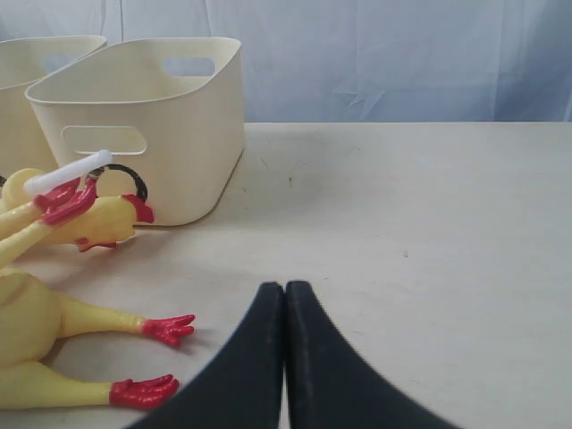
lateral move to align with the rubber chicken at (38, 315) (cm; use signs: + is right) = -16.8
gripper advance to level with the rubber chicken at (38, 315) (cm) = 16.1
